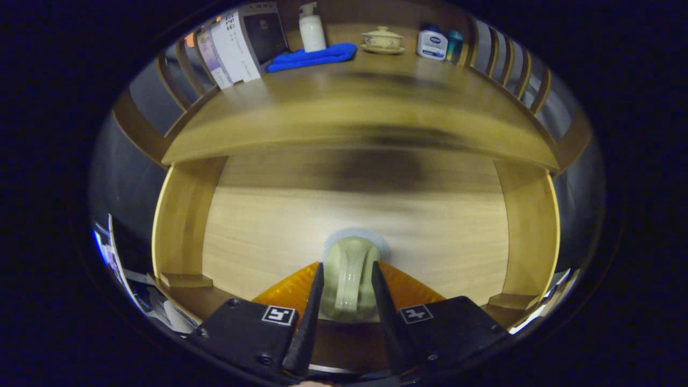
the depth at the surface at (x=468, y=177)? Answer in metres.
Approximately 0.208 m.
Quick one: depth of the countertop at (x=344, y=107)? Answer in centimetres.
12.3 cm.
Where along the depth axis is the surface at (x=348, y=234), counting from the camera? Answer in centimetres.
Depth: 19.1 cm.
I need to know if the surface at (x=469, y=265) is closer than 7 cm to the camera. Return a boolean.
False
